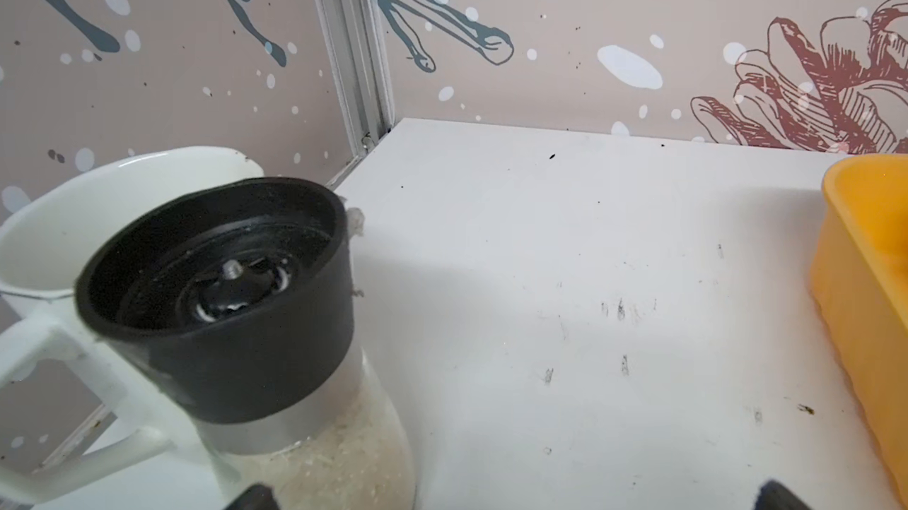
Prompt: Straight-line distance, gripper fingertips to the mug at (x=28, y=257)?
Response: 0.183 m away.

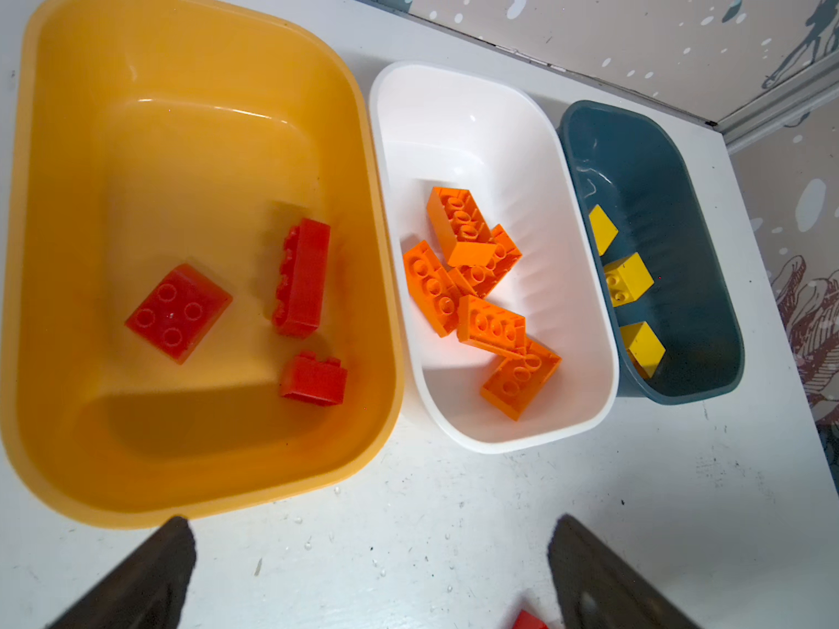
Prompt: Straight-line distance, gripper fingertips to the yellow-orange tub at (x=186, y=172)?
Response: 0.233 m away.

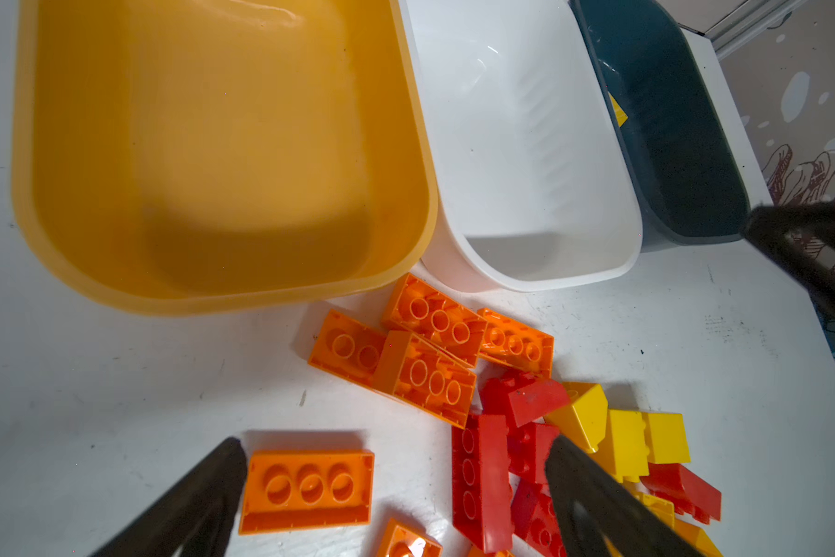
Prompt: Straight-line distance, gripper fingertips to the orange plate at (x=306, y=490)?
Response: 0.101 m away.

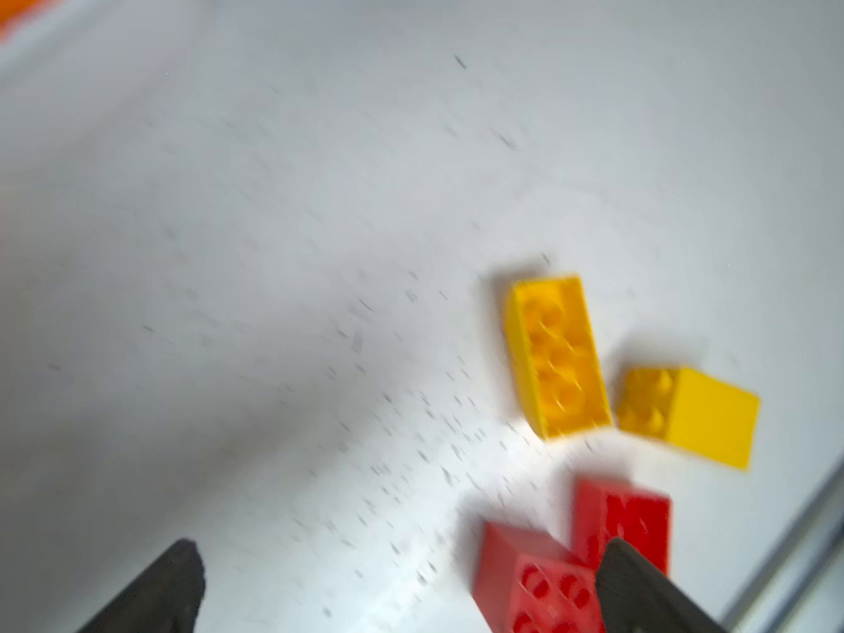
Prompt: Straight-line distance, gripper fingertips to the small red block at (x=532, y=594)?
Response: 0.090 m away.

